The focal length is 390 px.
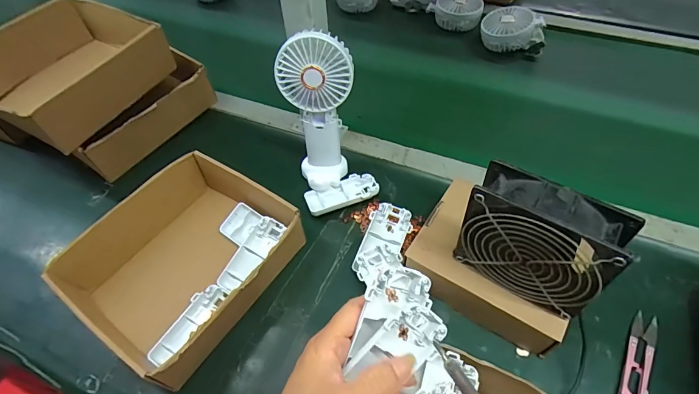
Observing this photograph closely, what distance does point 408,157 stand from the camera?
1.816 feet

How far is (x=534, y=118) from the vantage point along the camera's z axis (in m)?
0.803

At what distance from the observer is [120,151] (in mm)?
533

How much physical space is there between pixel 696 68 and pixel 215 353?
831 millimetres

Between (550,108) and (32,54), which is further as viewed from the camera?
(550,108)

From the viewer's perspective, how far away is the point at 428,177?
53.7cm

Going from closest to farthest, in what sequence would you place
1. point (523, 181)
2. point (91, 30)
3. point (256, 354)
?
point (523, 181), point (256, 354), point (91, 30)

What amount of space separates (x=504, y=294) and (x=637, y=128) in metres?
0.542

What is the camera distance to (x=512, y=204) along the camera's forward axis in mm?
302

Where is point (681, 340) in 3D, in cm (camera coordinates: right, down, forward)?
(33.9, 14.7, 39.5)

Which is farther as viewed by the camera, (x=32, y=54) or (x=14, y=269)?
(x=32, y=54)

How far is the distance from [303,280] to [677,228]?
1.487ft

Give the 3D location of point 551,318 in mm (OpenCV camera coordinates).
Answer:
(190, 114, 364)

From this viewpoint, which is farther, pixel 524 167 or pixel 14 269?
pixel 524 167

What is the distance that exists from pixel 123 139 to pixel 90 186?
86mm

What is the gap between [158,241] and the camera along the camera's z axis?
0.493 m

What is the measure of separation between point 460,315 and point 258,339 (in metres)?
0.221

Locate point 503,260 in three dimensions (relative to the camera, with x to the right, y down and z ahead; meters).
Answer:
(0.140, 0.058, 0.350)

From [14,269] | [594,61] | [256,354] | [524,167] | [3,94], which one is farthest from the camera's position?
[524,167]

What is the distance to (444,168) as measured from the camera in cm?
54.5

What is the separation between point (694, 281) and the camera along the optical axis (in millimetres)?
427

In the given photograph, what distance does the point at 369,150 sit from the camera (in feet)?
1.832

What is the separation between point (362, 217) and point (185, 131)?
324mm
